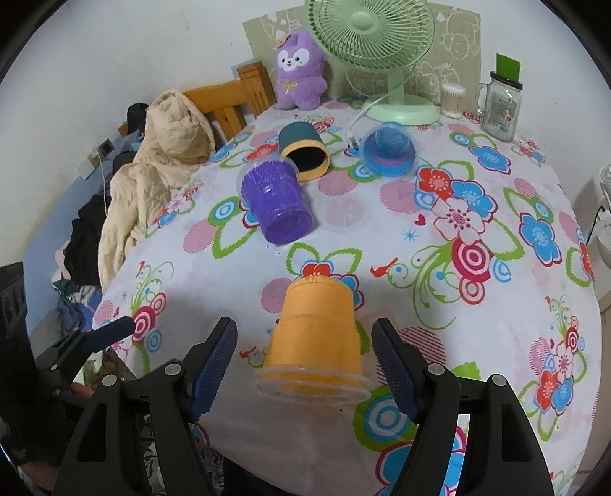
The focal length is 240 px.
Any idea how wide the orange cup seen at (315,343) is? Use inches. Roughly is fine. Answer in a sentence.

Width-wise, the orange cup seen at (315,343) comes in at 2 in.

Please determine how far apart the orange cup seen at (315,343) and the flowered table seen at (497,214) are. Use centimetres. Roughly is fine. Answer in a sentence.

The real-world distance between the orange cup seen at (315,343) and the flowered table seen at (497,214) is approximately 27 cm.

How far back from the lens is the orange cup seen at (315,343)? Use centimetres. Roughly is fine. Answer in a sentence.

From the lens, the orange cup seen at (315,343) is about 13 cm away.

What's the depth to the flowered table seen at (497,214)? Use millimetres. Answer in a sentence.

The distance between the lens and the flowered table seen at (497,214) is 217 mm.

